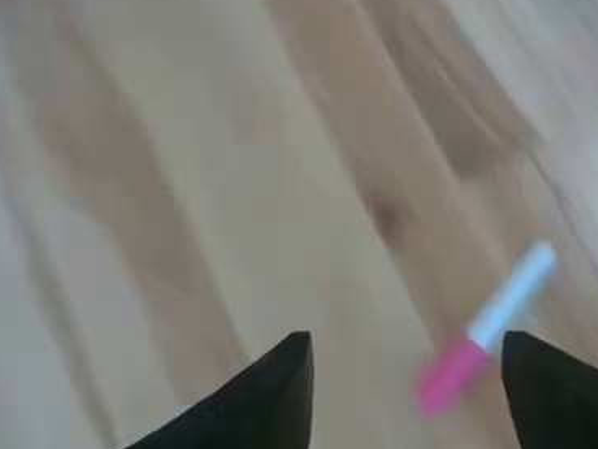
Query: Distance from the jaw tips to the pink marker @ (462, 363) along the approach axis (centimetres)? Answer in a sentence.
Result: Measured along the approach axis, the fingertips are short of the pink marker @ (462, 363) by 10.5 cm.
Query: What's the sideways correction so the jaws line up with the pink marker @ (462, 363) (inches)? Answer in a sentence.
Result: For the fingers to line up with the pink marker @ (462, 363), the hand should shift 1.4 in to the right.
